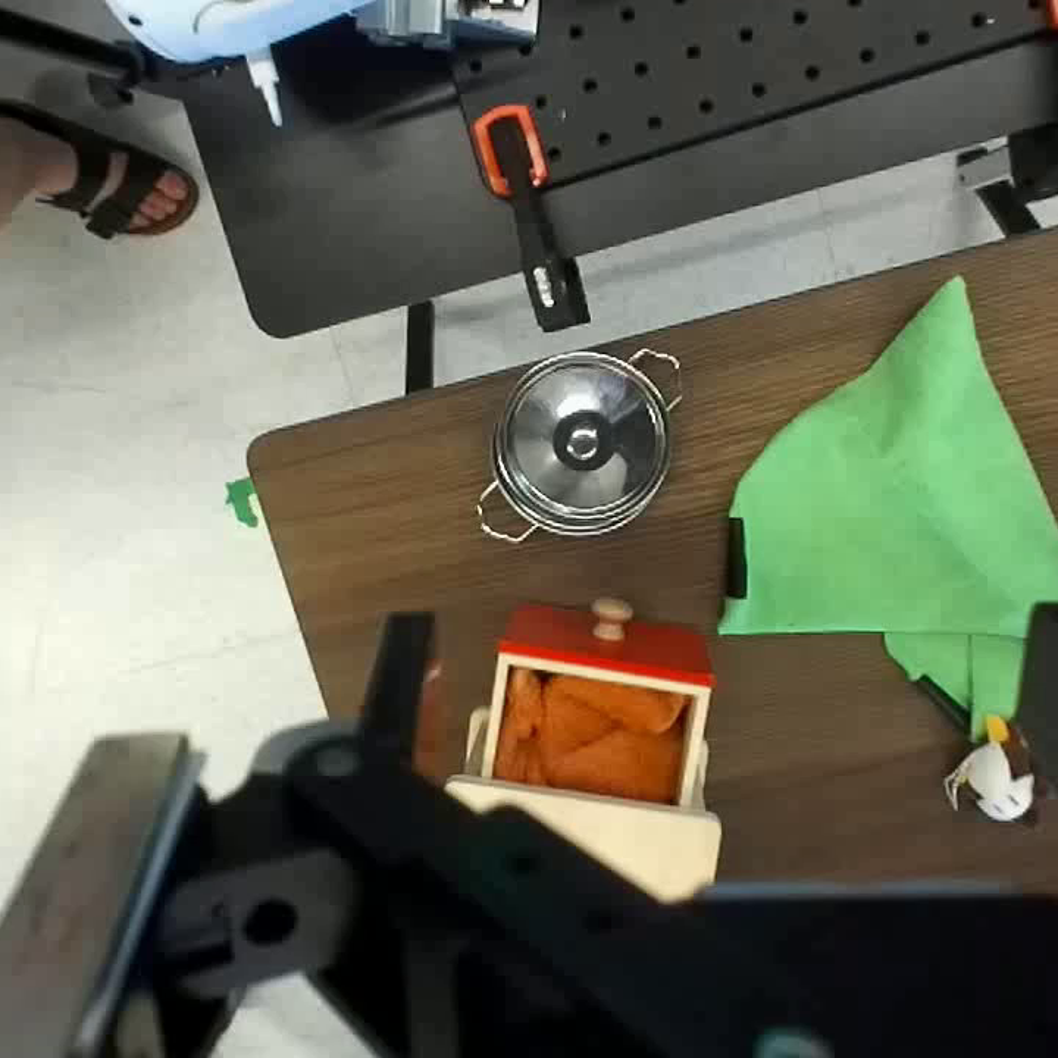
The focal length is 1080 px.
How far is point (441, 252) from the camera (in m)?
0.601
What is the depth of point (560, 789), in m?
0.594
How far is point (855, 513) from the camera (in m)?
0.602
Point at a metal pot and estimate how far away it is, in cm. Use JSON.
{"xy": [582, 431], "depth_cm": 61.5}
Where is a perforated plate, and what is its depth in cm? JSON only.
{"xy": [647, 75], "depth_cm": 56.3}
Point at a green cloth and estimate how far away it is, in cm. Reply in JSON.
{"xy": [901, 538], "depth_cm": 60.1}
